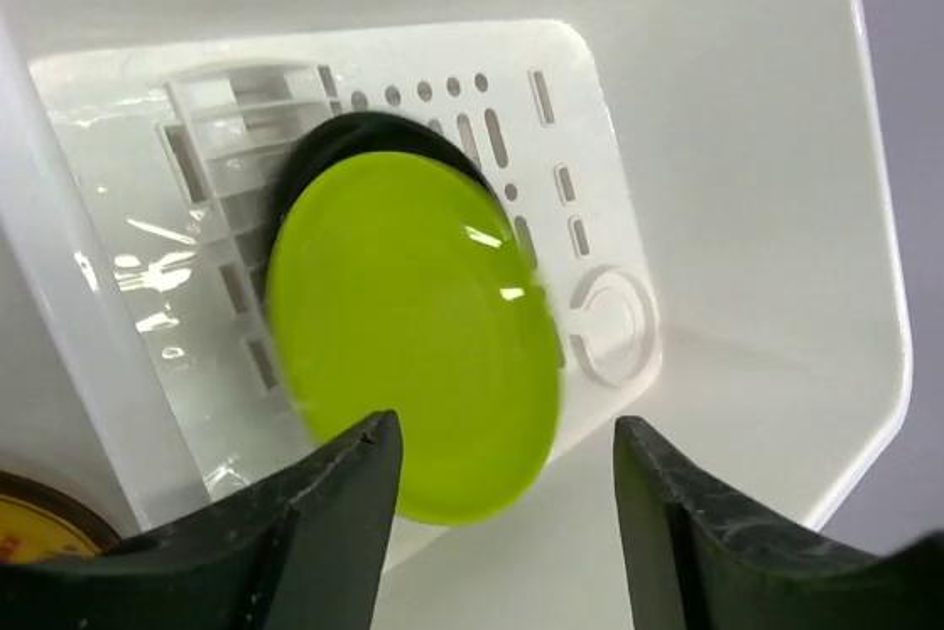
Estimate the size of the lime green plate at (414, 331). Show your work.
True span ≈ 15.2 cm
Edges: (330, 169), (500, 509)
Span in the image = sqrt((500 - 330)^2 + (509 - 169)^2) = 380 px
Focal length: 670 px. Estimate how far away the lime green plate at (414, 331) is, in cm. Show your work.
Depth = focal length * true span / span in the image = 670 * 15.2 / 380 = 26.8 cm
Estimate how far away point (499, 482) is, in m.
0.285
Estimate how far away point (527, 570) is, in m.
0.284
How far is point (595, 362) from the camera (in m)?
0.393
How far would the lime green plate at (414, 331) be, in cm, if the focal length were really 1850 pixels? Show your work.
Depth = focal length * true span / span in the image = 1850 * 15.2 / 380 = 74.0 cm
